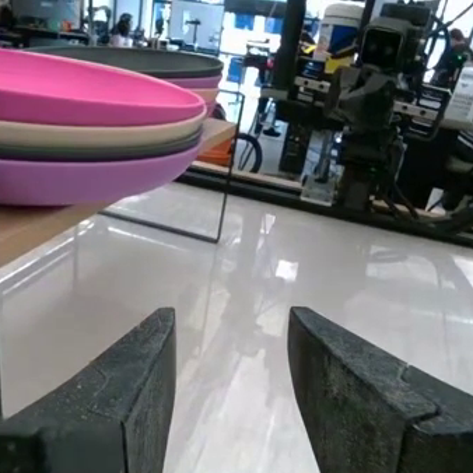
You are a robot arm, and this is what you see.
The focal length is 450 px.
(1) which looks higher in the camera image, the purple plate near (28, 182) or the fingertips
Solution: the purple plate near (28, 182)
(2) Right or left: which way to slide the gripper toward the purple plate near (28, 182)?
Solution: left
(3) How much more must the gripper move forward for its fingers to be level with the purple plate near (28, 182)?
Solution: about 8.1 cm
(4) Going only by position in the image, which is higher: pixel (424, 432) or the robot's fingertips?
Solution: the robot's fingertips
